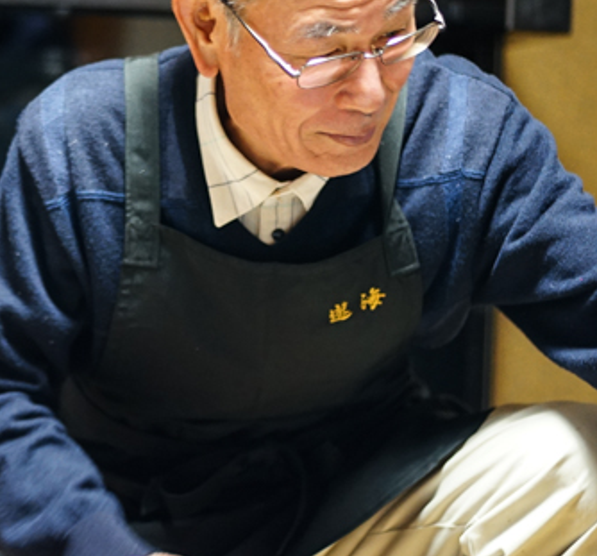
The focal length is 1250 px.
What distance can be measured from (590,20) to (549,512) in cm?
122

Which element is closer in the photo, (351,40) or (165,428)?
(351,40)

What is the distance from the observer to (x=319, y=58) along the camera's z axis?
3.85ft

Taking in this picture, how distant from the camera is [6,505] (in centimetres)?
111

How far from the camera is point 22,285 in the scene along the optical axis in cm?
126

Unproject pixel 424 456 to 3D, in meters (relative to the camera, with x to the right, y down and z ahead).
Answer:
(0.14, 0.20, 1.41)

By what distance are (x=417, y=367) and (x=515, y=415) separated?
2.58 feet

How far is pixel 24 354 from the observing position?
127cm

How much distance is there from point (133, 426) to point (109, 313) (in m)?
0.20

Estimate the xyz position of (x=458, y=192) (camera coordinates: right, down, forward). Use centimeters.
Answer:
(17, -9, 134)

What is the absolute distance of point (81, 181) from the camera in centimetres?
129

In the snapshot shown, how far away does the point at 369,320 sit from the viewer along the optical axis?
1.39 metres

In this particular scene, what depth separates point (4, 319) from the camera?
1.24 m

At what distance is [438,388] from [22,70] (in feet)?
2.93

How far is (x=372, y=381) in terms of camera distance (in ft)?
4.88

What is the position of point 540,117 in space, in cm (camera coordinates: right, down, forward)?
(44, -29, 226)

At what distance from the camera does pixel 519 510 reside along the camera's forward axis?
1348 mm

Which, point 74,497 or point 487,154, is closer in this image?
point 74,497

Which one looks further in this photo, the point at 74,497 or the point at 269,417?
the point at 269,417

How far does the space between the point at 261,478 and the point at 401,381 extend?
212mm

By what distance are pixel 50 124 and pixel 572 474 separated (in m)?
0.66
